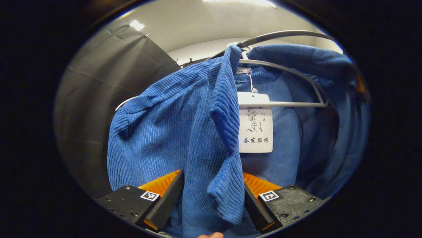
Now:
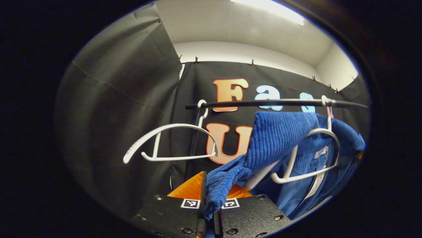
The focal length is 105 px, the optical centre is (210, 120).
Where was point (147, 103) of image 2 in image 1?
hidden
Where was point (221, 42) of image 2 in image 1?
[216, 40]
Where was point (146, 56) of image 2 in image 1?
[144, 65]
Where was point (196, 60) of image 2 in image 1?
[191, 60]
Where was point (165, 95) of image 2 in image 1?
hidden
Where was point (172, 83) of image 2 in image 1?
hidden
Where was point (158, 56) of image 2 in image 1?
[154, 63]
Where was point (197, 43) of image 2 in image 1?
[196, 45]
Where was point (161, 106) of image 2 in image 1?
hidden
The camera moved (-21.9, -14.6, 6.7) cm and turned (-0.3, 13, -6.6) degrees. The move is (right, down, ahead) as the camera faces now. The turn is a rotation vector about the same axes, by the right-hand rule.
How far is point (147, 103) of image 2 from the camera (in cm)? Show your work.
Same point in image 1: hidden, so can't triangulate
Depth by eye ≈ 50.6 cm
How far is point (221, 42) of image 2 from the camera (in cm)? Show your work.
Same point in image 1: (216, 40)
Lens distortion: too large to triangulate
Depth by eye ≈ 148.2 cm
